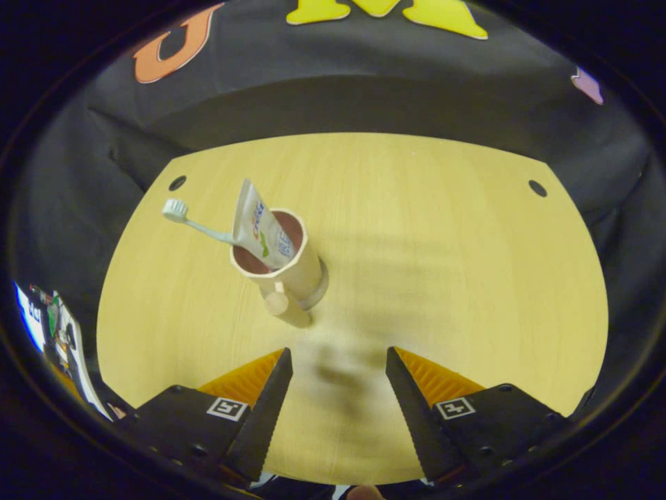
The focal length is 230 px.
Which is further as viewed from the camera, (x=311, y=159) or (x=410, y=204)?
(x=311, y=159)

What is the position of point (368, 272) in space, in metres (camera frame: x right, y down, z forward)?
(0.043, 0.031, 0.271)

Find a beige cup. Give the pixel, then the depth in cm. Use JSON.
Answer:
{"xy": [284, 274], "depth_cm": 17.9}

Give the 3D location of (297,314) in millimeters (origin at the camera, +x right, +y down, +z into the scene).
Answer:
(-34, 70, 203)

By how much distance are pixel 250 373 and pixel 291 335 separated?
0.144 metres

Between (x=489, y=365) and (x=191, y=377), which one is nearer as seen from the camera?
(x=489, y=365)

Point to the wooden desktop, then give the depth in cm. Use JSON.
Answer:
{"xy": [450, 242], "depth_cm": 27.5}

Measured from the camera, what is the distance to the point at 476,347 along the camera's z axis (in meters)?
0.205

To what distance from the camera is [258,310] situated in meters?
0.261

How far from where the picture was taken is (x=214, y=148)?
18.26 inches

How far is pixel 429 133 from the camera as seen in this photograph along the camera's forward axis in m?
0.375

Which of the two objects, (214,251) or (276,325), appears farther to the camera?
(214,251)

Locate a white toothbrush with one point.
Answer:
(175, 211)

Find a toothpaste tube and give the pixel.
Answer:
(260, 225)

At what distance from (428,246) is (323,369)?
8.63 inches

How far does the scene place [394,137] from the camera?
39.9 cm

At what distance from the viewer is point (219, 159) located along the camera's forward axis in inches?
17.10

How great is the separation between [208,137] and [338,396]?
0.632 m

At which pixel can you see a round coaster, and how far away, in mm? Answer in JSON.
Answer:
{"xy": [320, 288], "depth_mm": 255}

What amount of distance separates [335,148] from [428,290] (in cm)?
33.7

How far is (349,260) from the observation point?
0.922 ft

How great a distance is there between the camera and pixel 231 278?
28.6 centimetres
